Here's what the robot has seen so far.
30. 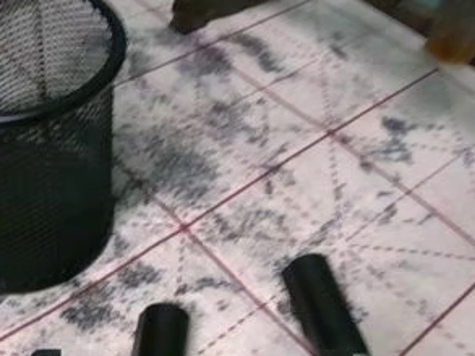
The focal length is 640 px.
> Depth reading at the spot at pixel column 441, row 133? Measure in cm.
Its depth is about 36.0 centimetres.
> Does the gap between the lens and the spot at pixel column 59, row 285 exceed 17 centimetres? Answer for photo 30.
yep
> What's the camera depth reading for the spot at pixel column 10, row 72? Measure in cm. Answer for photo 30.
Somewhere near 26.8 centimetres.
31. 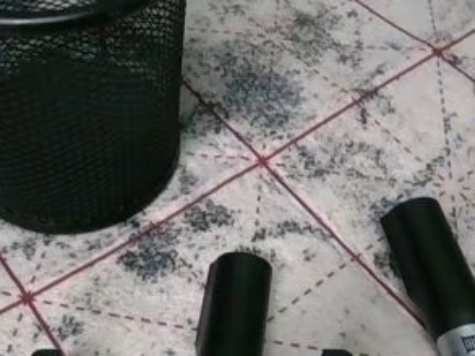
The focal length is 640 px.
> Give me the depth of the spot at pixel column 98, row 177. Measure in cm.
20.2 centimetres, roughly.
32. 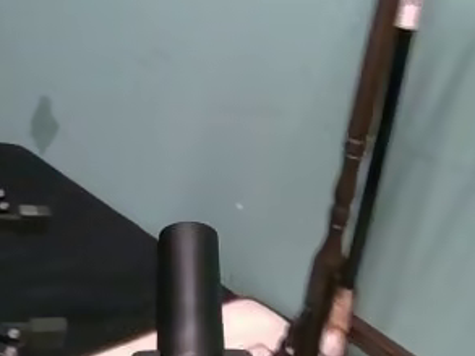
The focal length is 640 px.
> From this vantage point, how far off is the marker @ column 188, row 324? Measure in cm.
Around 16.5 centimetres.
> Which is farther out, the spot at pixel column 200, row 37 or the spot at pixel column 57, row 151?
That would be the spot at pixel column 57, row 151.
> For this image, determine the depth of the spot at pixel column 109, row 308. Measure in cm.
Roughly 52.4 centimetres.
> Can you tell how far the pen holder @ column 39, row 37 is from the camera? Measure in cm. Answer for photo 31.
Close to 14.7 centimetres.
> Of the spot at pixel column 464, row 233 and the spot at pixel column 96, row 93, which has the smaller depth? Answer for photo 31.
The spot at pixel column 96, row 93 is in front.
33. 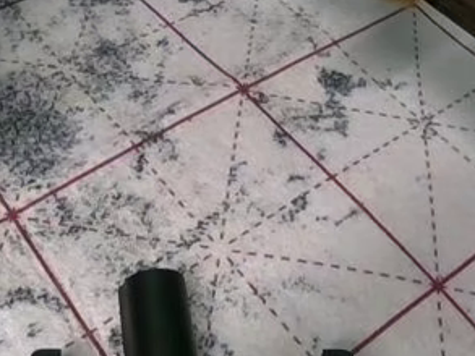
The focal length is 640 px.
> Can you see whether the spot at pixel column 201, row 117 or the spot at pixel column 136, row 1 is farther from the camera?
Farther: the spot at pixel column 136, row 1
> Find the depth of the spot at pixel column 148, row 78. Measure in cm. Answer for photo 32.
I'd estimate 62.4 centimetres.
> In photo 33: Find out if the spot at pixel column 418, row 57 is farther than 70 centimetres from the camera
nope
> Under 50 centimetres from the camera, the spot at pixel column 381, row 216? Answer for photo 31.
yep
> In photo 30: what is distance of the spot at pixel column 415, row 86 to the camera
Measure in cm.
That's 38.5 centimetres.
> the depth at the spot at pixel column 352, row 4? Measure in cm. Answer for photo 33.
It's about 29.6 centimetres away.
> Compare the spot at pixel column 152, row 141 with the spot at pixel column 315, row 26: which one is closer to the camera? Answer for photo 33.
I'd say the spot at pixel column 152, row 141.
